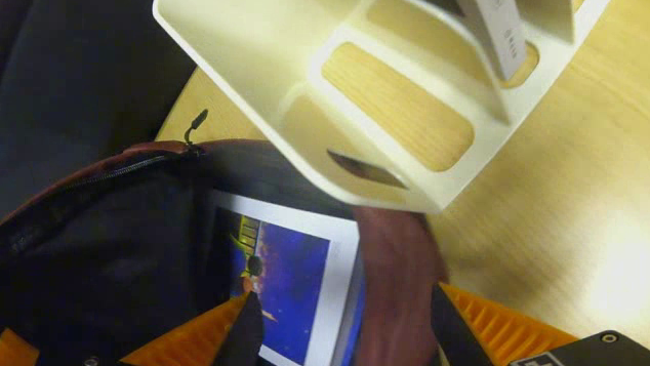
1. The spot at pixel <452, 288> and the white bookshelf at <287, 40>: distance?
0.272 metres
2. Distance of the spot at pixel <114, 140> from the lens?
0.500 metres
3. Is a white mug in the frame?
no
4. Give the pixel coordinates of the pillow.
I'd need a view that shows the pillow, and this one doesn't.
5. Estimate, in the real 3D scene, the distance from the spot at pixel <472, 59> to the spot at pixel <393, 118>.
0.086 metres
